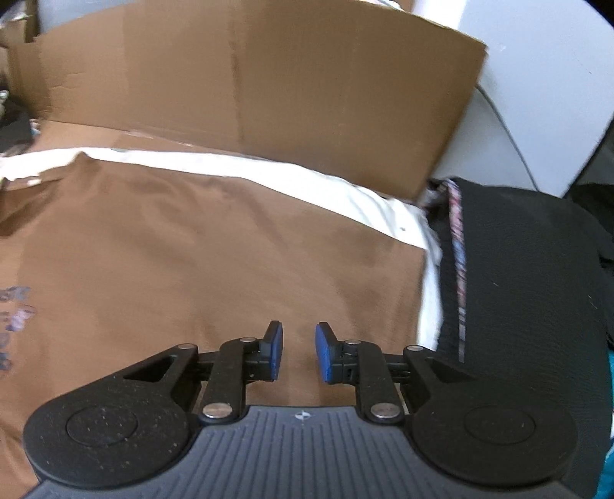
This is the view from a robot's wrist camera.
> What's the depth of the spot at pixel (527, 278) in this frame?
about 15.8 centimetres
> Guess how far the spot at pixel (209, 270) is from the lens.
about 23.5 centimetres
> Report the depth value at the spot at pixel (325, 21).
about 18.6 centimetres
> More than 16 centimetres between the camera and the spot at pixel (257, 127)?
yes
